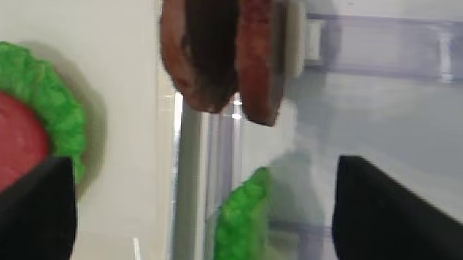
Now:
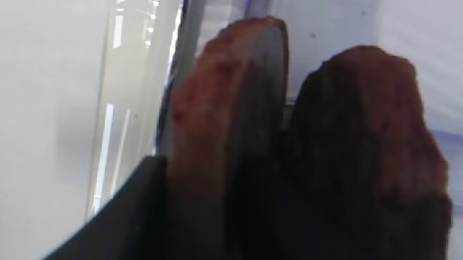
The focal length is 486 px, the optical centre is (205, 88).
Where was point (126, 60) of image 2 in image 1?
out of view
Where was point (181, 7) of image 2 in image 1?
out of view
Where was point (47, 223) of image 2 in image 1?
[135, 103]
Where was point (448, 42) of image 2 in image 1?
out of view
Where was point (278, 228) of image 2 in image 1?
on the gripper
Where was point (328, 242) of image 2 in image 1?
on the gripper
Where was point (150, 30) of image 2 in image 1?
out of view
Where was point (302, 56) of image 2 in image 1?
out of view
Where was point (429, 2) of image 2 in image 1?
out of view
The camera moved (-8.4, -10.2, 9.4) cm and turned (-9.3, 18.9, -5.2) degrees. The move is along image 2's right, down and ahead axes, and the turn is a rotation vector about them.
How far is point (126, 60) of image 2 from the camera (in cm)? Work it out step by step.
In image 1: out of view, so can't triangulate
Depth ~ 17.9 cm
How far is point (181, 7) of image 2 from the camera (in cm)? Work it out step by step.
In image 1: out of view, so can't triangulate
Depth ~ 17.7 cm
